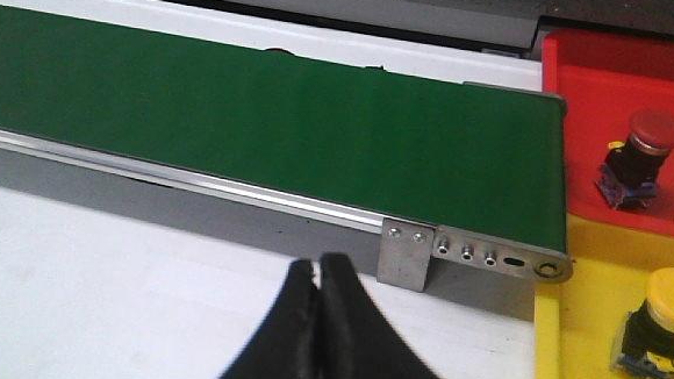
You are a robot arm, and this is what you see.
(1) In this picture, the yellow button located at (667, 281) is left of the gripper or right?
Solution: From what I can see, right.
(2) What is the projected distance from the fingertips to the red button located at (659, 129) along the approach direction? Answer in centimeters.
Solution: 28.4 cm from the fingertips.
(3) left or right of the jaws: the red button located at (659, 129)
Solution: Right, no doubt.
(4) If the end effector travels 30 cm straight along where it's pointed, does it stop short of the yellow button located at (667, 281)? (Y/N)
Solution: N
